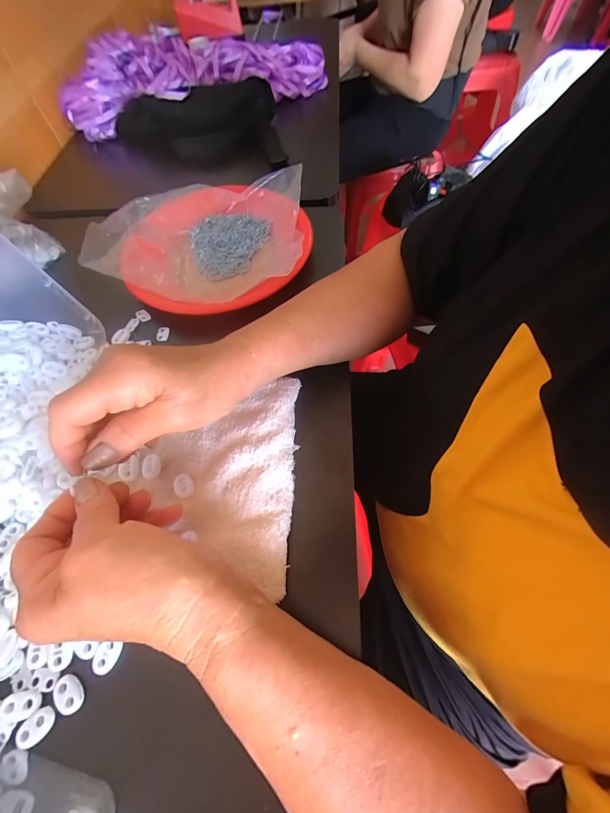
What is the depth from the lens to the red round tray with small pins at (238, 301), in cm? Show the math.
Edge pixels: (135, 297), (311, 225)
True size across the line of sight ≈ 23.6 cm
Size in pixels = √((311 − 135)² + (297 − 225)²) = 190 px
Focal length ≈ 330 px
Depth = focal length × true size / size in pixels = 330 × 23.6 / 190 = 41.0 cm
